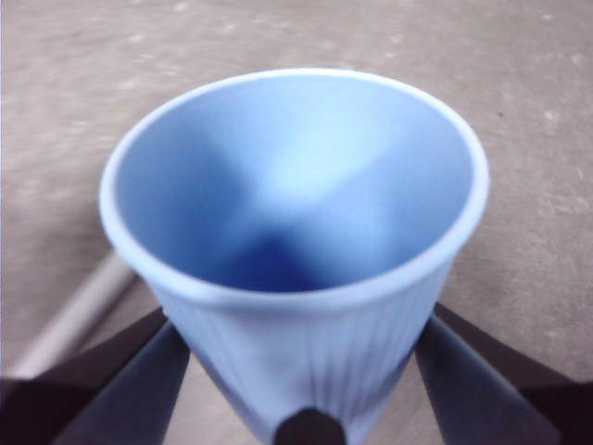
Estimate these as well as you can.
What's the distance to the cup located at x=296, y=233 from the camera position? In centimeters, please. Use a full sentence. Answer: From where the picture was taken, the cup located at x=296, y=233 is about 14.0 centimetres away.
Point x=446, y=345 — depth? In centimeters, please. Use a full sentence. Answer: Looking through the camera, point x=446, y=345 is about 10.5 centimetres away.
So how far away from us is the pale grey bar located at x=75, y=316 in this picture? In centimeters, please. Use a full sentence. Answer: Seen from the camera, the pale grey bar located at x=75, y=316 lies at a depth of 27.3 centimetres.
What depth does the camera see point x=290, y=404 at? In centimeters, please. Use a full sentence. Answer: Point x=290, y=404 lies at roughly 8.8 centimetres from the camera.
